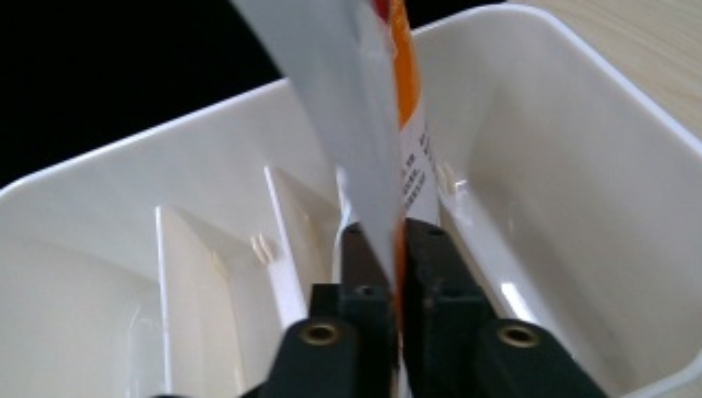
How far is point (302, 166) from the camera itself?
216mm

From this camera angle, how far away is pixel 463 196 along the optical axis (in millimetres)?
246

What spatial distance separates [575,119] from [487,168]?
0.067 metres

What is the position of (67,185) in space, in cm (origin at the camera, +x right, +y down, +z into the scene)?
(-11.4, -0.5, 18.9)

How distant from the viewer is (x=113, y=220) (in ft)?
0.680

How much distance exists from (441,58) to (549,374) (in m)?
0.166

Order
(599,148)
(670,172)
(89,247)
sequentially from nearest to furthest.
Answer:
(670,172) < (599,148) < (89,247)

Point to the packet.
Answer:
[362, 91]

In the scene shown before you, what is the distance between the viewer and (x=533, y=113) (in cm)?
20.4

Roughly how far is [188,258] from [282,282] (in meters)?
0.051

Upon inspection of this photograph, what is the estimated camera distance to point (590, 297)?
0.195 meters

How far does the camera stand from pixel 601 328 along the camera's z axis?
0.620ft

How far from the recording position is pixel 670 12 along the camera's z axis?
311 mm

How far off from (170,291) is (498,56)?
6.38 inches

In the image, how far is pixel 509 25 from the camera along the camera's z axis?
0.635 feet

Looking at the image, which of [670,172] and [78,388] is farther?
[78,388]

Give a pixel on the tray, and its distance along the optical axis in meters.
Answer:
(648, 179), 0.149 meters

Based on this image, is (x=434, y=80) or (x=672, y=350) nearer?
(x=672, y=350)

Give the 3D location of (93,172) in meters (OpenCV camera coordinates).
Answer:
(-0.103, -0.010, 0.189)
